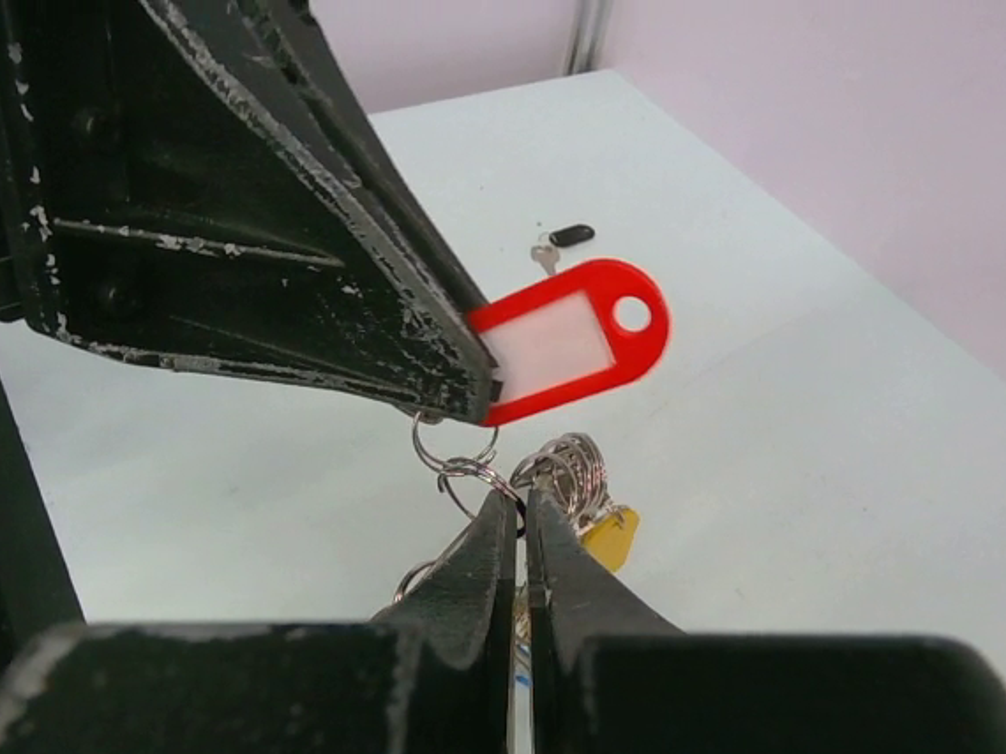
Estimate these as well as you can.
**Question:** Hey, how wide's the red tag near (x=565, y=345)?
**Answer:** 0.022 m

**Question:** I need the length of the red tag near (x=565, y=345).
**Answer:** 0.033 m

